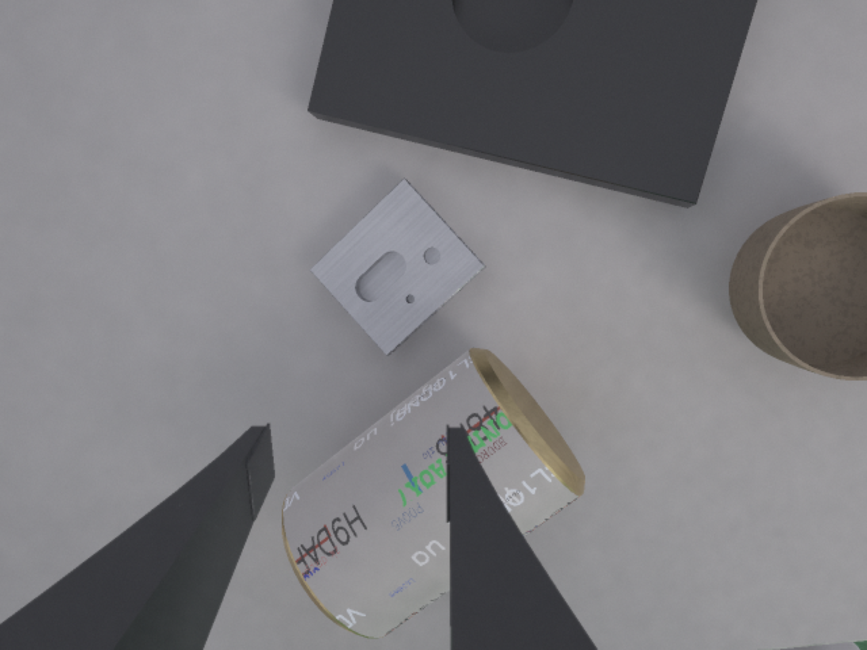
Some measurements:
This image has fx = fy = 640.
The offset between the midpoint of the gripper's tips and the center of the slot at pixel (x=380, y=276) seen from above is 5 cm.
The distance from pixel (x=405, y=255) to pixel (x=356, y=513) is 12 cm.
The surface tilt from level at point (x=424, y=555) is 19 degrees.
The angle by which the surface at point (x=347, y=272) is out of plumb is 90 degrees.
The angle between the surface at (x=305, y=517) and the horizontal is 44 degrees.
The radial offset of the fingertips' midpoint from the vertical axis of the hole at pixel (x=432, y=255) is 5 cm.
